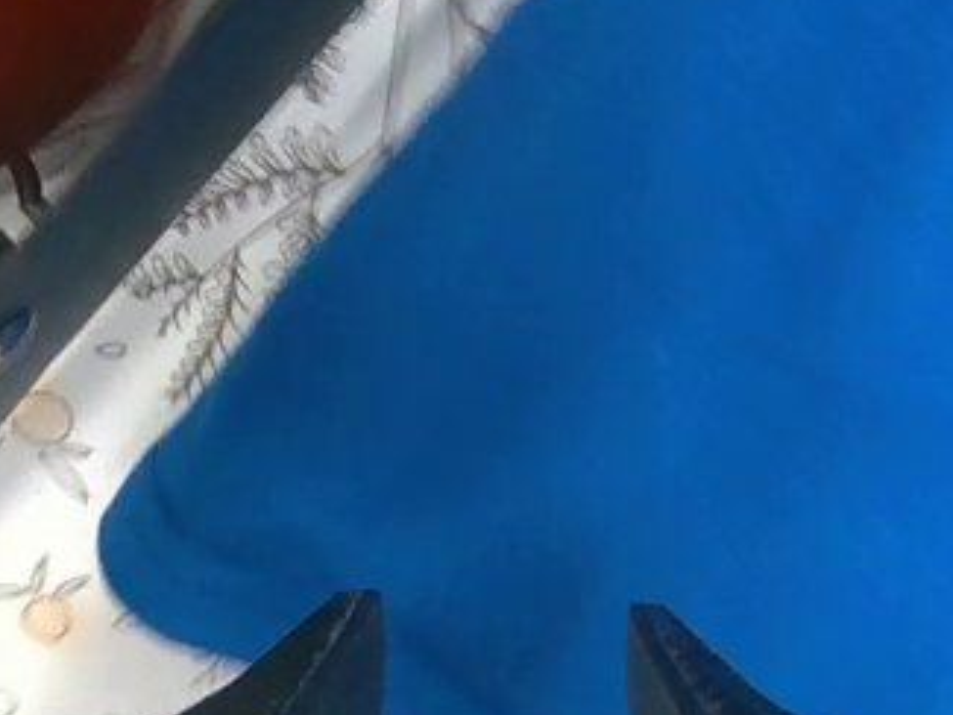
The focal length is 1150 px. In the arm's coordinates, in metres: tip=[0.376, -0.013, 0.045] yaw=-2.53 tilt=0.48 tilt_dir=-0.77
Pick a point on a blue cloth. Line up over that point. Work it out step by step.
Blue cloth: pixel (922, 271)
Where the gripper would land: (519, 533)
Gap right in the picture ≈ 0.053 m
Gap up in the picture ≈ 0.042 m
Picture right, in the arm's axes = (cos(yaw), sin(yaw)) = (cos(-2.53), sin(-2.53)) = (-0.819, -0.574)
Picture up, in the arm's axes = (-sin(yaw), cos(yaw)) = (0.574, -0.819)
Move = gap right × picture right + gap up × picture up = 0.053 × (-0.819, -0.574) + 0.042 × (0.574, -0.819) = (-0.019, -0.065) m
Target = tip + move = (0.376, -0.013) + (-0.019, -0.065) = (0.357, -0.078) m
Length of the move = √((-0.019)² + (-0.065)²) = 0.068 m
Lined up before the move (within 0.02 m)? 0.068 ≥ 0.02, so no
